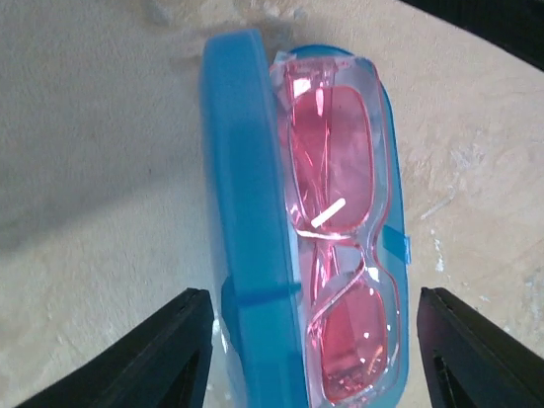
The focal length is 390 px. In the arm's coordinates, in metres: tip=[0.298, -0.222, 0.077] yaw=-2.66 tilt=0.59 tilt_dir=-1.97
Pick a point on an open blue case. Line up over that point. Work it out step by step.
Open blue case: at (245, 230)
Where the gripper would land: (306, 301)
Gap right in the image ≈ -0.015 m
Gap up in the image ≈ 0.020 m
Image right, in the arm's axes = (cos(yaw), sin(yaw)) = (cos(-2.66), sin(-2.66)) = (-0.886, -0.463)
Image up, in the arm's axes = (-sin(yaw), cos(yaw)) = (0.463, -0.886)
Move = gap right × image right + gap up × image up = -0.015 × (-0.886, -0.463) + 0.020 × (0.463, -0.886) = (0.023, -0.011) m
Target = tip + move = (0.298, -0.222) + (0.023, -0.011) = (0.321, -0.233) m
Distance to move = √(0.023² + (-0.011)²) = 0.025 m
Lined up to begin with (within 0.02 m)? 0.025 ≥ 0.02, so no
